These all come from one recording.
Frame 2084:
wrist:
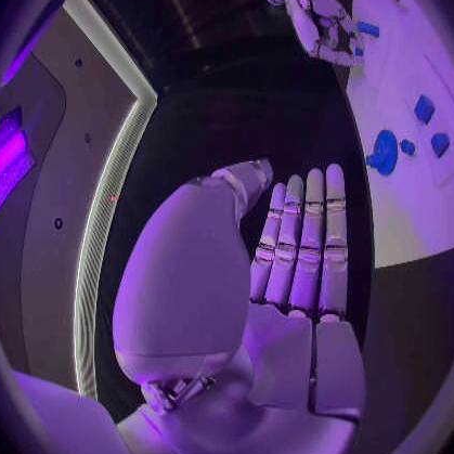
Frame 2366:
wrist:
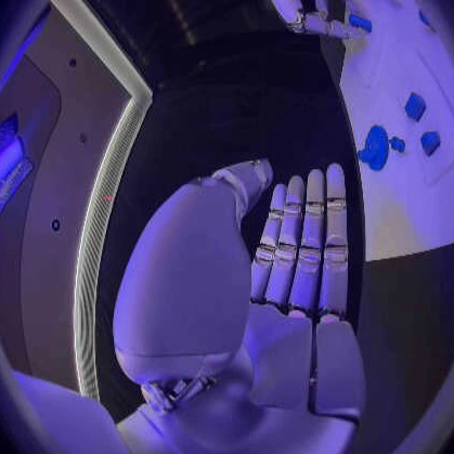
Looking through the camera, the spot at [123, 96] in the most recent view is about 1.13m away.
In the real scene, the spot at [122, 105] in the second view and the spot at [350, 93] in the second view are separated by 1.87m, point to point.
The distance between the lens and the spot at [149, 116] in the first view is 1.31m.
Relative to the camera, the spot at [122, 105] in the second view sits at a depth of 1.14m.
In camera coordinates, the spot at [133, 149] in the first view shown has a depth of 1.25m.
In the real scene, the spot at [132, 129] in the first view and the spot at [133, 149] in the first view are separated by 0.18m, point to point.
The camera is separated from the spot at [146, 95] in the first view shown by 1.27m.
